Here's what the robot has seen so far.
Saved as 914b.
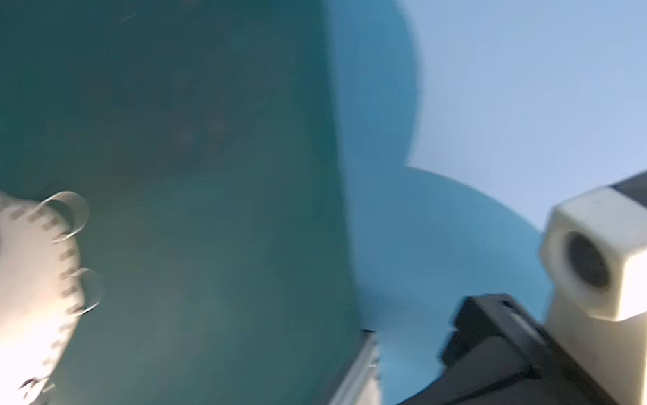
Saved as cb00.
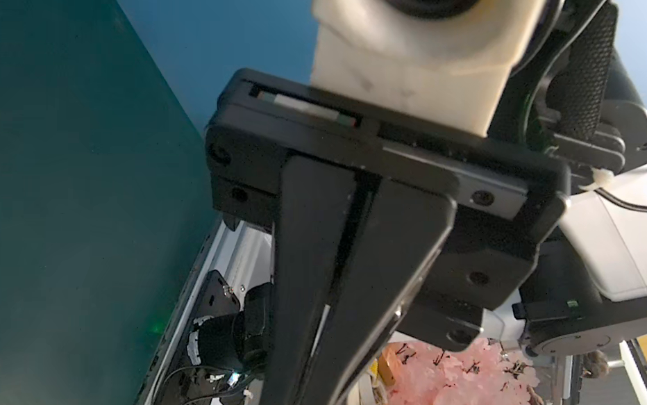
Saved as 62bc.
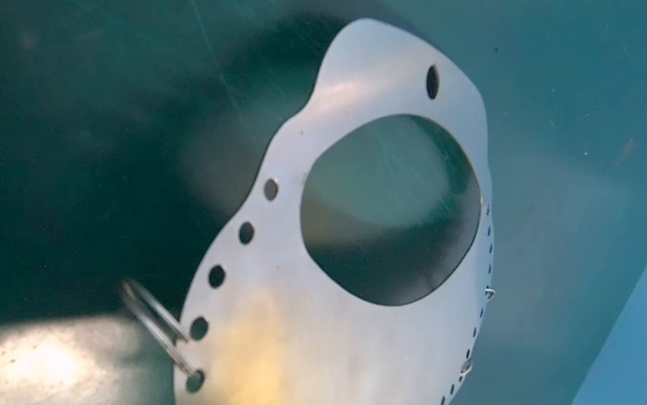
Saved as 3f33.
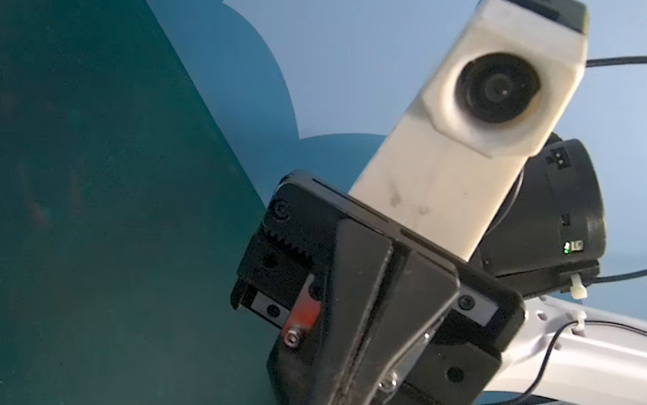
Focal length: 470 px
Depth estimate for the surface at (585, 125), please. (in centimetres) 61.6 centimetres
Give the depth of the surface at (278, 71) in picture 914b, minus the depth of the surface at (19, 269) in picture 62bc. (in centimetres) 41.2 centimetres
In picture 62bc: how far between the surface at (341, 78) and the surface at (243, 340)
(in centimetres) 6.8 centimetres
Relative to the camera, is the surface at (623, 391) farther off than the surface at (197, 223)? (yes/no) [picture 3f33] No
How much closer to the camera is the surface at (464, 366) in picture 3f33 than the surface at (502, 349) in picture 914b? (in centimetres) 5.1 centimetres
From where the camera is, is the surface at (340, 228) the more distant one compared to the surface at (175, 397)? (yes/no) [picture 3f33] No
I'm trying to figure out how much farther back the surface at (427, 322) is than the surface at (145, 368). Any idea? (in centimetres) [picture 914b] 42.4 centimetres
